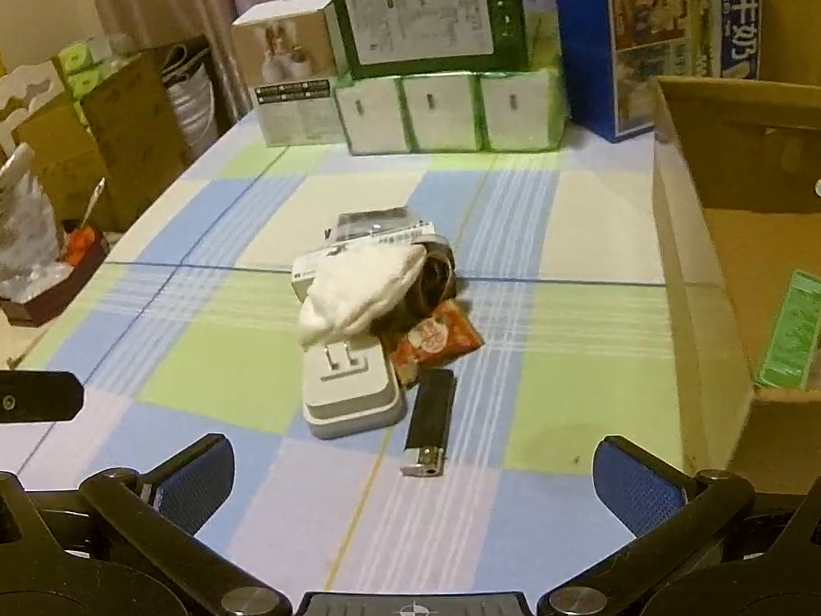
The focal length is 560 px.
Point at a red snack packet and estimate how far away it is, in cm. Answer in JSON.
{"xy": [445, 333], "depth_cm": 39.7}
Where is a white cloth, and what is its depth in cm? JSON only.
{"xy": [362, 282], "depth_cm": 38.6}
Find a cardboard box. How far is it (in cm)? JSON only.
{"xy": [645, 6], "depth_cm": 50.1}
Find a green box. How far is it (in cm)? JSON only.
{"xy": [462, 2], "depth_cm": 51.1}
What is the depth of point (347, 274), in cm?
40.2
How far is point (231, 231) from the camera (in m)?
0.593
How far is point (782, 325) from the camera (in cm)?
28.1
